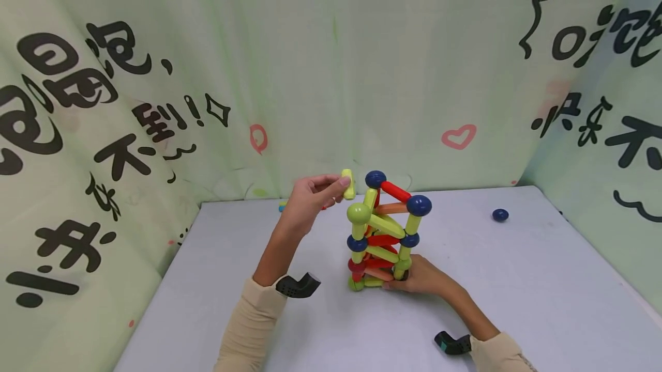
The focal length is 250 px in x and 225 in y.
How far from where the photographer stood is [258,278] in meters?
0.371

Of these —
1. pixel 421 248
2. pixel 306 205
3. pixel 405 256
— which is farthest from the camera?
pixel 421 248

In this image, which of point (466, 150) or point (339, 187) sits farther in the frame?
point (466, 150)

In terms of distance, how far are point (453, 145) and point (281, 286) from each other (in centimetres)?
56.0

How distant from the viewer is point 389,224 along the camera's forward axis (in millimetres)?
386

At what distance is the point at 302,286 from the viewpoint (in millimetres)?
369

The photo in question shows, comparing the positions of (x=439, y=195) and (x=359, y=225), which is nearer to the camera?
(x=359, y=225)

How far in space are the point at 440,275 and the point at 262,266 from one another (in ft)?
1.073

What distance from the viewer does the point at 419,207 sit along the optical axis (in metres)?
0.361

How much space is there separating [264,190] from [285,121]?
24.9 cm

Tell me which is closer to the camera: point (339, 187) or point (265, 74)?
point (339, 187)

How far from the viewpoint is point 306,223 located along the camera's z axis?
0.368 metres

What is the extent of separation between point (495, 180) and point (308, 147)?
1.830ft

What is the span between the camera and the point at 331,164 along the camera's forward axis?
0.692 meters

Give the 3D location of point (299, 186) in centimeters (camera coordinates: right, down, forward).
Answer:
(-3.5, 0.1, 38.8)

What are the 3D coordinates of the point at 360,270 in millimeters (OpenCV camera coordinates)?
(72, 178, 478)

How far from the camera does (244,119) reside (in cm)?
60.1

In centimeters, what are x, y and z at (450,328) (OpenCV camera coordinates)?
(23.8, 29.4, 46.8)

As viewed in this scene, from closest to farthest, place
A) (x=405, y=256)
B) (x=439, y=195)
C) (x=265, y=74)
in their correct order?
(x=405, y=256) < (x=265, y=74) < (x=439, y=195)

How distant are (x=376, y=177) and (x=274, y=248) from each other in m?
0.201

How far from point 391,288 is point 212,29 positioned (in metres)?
0.656

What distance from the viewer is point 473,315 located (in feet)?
1.366

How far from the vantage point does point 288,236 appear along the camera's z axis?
1.182 feet
